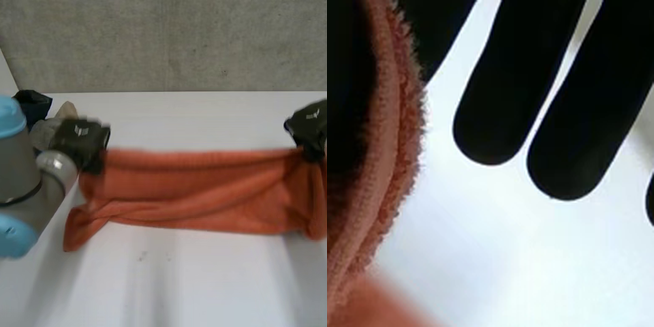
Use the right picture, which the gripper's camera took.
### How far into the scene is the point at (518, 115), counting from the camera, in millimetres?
Approximately 135 millimetres

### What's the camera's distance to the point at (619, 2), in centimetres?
Approximately 13 centimetres

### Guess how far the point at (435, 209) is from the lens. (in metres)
Approximately 0.37 metres

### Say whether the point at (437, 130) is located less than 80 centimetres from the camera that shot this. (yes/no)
Yes

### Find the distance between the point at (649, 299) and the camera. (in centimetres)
Approximately 50 centimetres

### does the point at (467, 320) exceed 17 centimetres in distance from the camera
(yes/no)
Yes

